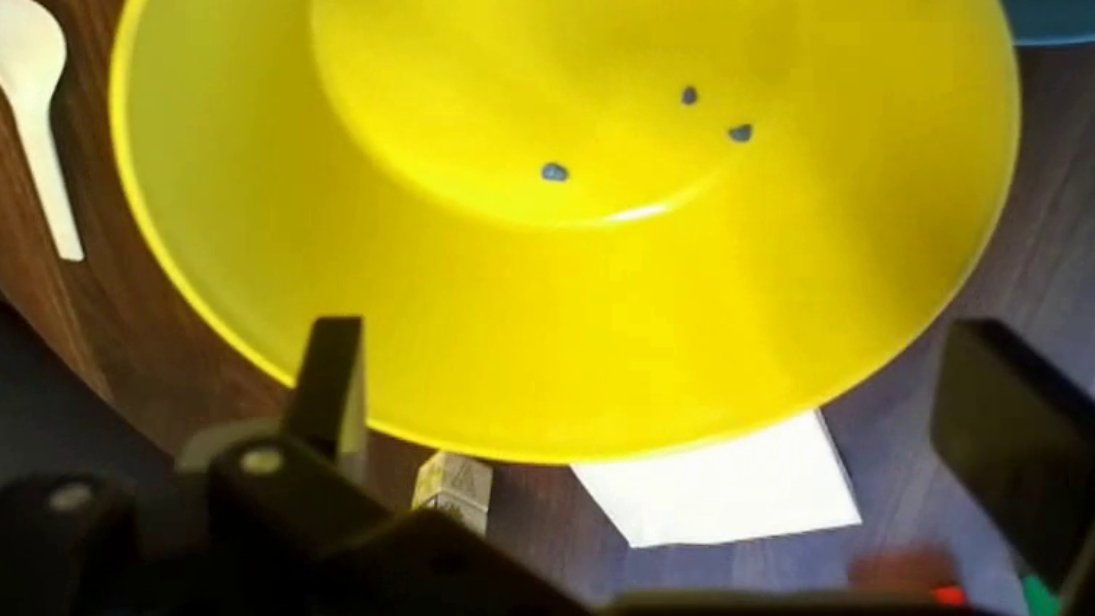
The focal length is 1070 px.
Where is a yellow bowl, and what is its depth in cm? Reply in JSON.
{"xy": [418, 44], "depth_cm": 26.6}
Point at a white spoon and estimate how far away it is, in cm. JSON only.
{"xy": [18, 37], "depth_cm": 40.9}
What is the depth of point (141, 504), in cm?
11.4
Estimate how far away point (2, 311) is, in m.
1.54
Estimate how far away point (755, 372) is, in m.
0.26
